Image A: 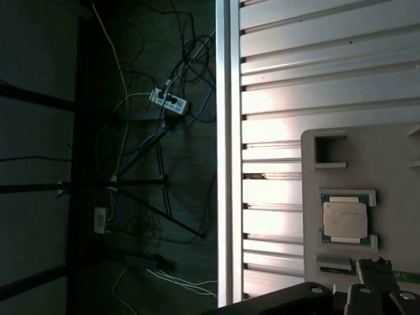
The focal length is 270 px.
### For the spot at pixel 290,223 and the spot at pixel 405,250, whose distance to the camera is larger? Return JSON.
{"estimate": "spot at pixel 290,223"}

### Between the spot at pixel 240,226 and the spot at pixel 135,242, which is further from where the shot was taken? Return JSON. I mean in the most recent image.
{"estimate": "spot at pixel 135,242"}

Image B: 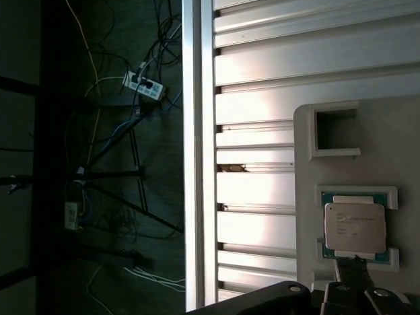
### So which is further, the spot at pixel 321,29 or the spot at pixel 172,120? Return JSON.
{"estimate": "spot at pixel 172,120"}

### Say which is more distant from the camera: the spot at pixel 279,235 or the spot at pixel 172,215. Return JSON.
{"estimate": "spot at pixel 172,215"}

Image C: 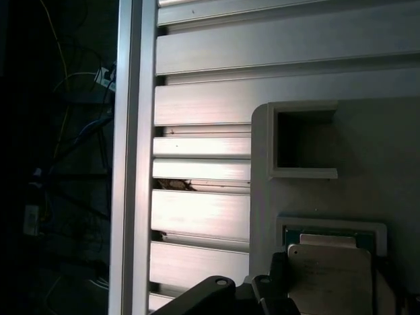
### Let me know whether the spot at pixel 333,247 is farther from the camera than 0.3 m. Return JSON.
{"estimate": false}

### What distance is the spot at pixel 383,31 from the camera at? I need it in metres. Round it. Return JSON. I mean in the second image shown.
{"estimate_m": 0.2}

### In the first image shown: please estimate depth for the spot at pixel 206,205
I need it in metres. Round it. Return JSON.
{"estimate_m": 1.2}

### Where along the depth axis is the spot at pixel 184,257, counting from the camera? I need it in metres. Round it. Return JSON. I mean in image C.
{"estimate_m": 0.2}

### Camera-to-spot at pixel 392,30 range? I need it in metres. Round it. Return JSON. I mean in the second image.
{"estimate_m": 0.2}

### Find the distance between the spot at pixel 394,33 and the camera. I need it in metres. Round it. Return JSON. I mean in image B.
{"estimate_m": 0.2}

